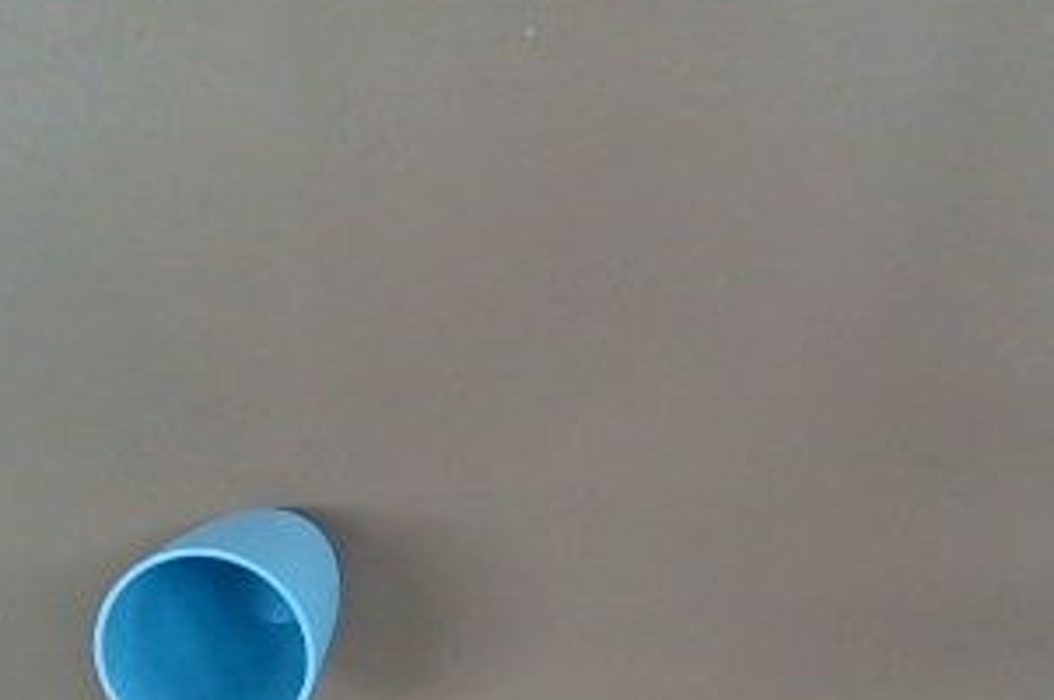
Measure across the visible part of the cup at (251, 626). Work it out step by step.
Physical size: about 9.2 cm
Opposite edges: (108, 698), (337, 584)
Apparent size = sqrt((337 - 108)^2 + (698 - 584)^2) = 256 px
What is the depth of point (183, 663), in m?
0.52
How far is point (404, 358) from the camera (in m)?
0.56
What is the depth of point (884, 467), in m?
0.57
